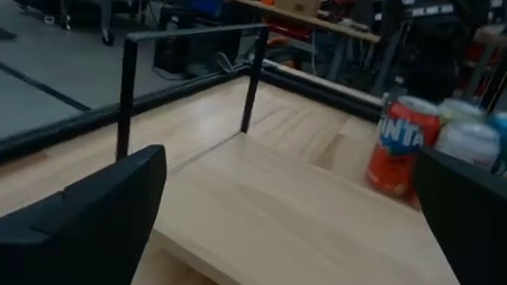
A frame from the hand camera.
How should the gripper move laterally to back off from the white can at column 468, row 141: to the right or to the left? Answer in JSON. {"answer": "left"}
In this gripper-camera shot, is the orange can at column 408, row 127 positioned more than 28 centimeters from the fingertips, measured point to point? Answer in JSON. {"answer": true}
